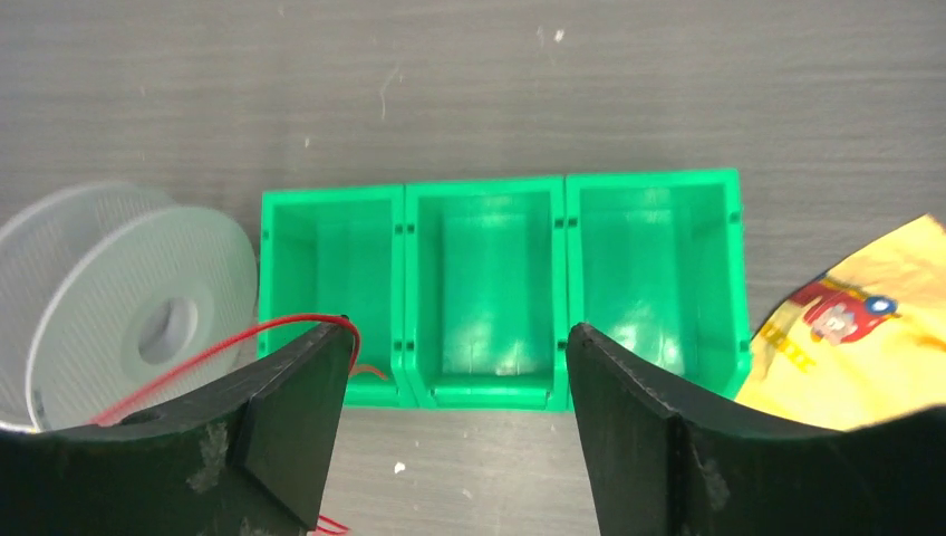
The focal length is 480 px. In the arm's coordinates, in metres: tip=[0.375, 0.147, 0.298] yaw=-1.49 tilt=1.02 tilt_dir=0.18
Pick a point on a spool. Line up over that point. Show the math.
Spool: at (129, 289)
Spot straight below the gripper: (515, 337)
Gap right in the picture ≈ -0.246 m
Gap up in the picture ≈ 0.031 m
Picture right, in the arm's axes = (cos(yaw), sin(yaw)) = (cos(-1.49), sin(-1.49)) = (0.081, -0.997)
Picture up, in the arm's axes = (-sin(yaw), cos(yaw)) = (0.997, 0.081)
Move = gap right × picture right + gap up × picture up = -0.246 × (0.081, -0.997) + 0.031 × (0.997, 0.081) = (0.011, 0.248) m
Target = tip + move = (0.375, 0.147) + (0.011, 0.248) = (0.386, 0.395) m
Distance to move = √(0.011² + 0.248²) = 0.248 m
Lined up before the move (within 0.02 m)? 0.248 ≥ 0.02, so no
